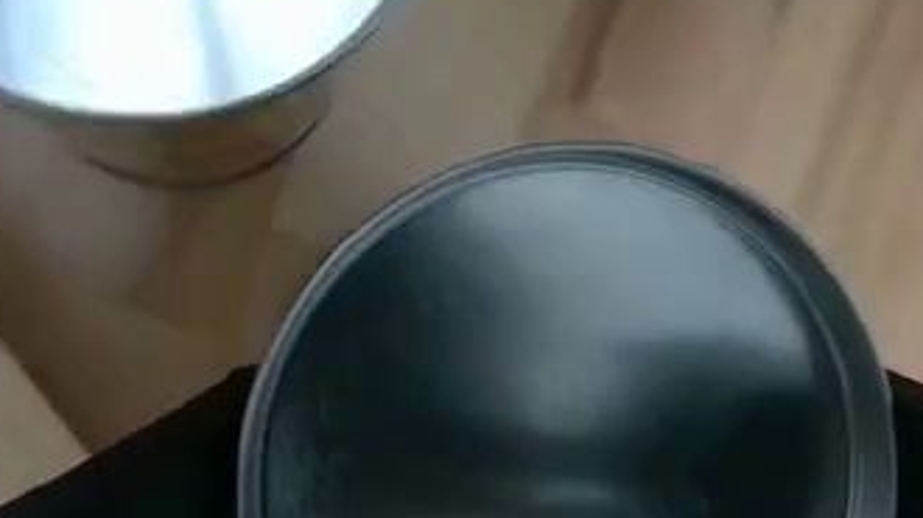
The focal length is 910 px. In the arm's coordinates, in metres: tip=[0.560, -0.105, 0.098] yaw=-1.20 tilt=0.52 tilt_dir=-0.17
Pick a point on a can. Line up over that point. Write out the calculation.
Can: pixel (569, 441)
Spot straight below the gripper: (576, 401)
Error right in the picture ≈ -0.007 m
Error up in the picture ≈ -0.002 m
Picture right, in the arm's axes = (cos(yaw), sin(yaw)) = (cos(-1.20), sin(-1.20)) = (0.362, -0.932)
Picture up, in the arm's axes = (-sin(yaw), cos(yaw)) = (0.932, 0.362)
Move = error right × picture right + error up × picture up = -0.007 × (0.362, -0.932) + (-0.002) × (0.932, 0.362) = (-0.004, 0.006) m
Goal = tip + move = (0.560, -0.105) + (-0.004, 0.006) = (0.556, -0.099) m
Distance to move = √((-0.004)² + 0.006²) = 0.007 m
Already lined up (within 0.02 m)? 0.007 < 0.02, so yes
